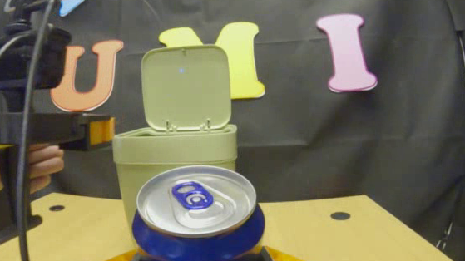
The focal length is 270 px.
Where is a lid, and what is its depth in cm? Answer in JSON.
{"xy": [185, 70], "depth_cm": 55.4}
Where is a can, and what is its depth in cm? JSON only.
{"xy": [200, 219], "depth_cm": 10.6}
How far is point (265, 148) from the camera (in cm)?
83.1
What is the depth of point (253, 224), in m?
0.112
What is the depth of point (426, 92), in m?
0.648
